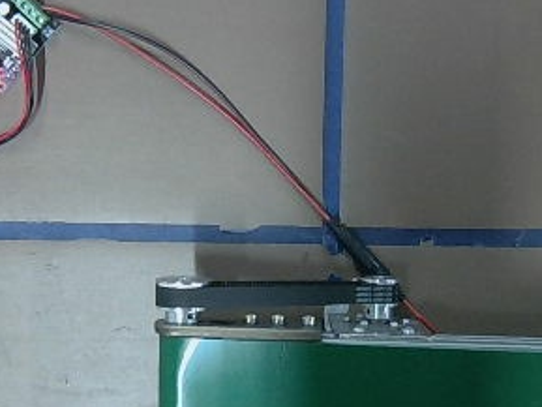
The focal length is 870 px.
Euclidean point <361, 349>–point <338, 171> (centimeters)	11.1
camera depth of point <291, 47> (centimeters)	48.2
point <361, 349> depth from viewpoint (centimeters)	41.7
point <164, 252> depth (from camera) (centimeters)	48.8
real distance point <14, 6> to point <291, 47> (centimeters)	14.8
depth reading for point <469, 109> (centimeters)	48.3
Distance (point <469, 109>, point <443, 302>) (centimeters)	10.7
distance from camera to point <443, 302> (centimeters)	48.8
